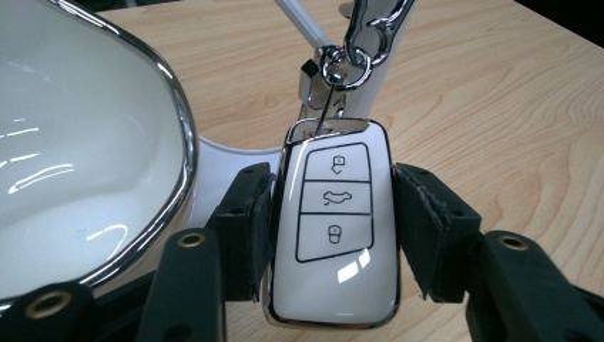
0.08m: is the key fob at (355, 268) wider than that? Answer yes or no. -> No
